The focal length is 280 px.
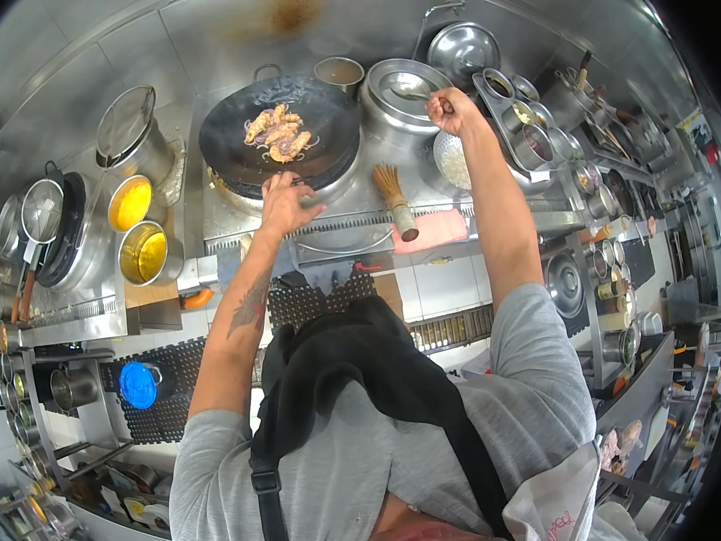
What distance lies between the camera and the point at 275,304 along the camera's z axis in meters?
1.420

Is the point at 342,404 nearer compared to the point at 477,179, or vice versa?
the point at 342,404

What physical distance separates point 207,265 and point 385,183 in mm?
563

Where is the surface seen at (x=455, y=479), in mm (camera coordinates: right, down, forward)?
(82, 166, 165)

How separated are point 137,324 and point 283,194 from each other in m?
0.669

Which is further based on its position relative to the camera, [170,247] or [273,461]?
[170,247]

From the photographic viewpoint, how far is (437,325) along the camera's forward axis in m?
1.559

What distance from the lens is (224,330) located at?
1.185ft

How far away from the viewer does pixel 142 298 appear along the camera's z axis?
2.028 ft

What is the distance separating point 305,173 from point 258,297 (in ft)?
1.576

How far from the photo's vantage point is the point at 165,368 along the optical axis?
1.252 meters

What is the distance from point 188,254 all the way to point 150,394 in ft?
2.991

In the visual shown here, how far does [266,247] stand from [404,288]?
46.54 inches

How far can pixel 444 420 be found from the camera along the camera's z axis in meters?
0.226

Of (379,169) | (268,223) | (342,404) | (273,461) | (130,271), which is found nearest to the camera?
(273,461)

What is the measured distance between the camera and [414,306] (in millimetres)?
1553

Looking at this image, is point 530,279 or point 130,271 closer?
point 530,279

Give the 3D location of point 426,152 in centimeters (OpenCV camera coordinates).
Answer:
(24.7, -42.5, 91.7)

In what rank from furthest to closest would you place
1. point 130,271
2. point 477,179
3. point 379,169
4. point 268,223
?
1. point 379,169
2. point 130,271
3. point 268,223
4. point 477,179

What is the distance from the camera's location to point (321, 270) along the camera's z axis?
74.8cm

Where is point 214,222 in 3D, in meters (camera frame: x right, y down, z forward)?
(-0.445, -0.153, 0.758)

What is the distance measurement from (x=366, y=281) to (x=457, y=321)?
24.01 inches

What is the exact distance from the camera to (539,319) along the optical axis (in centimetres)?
25.8
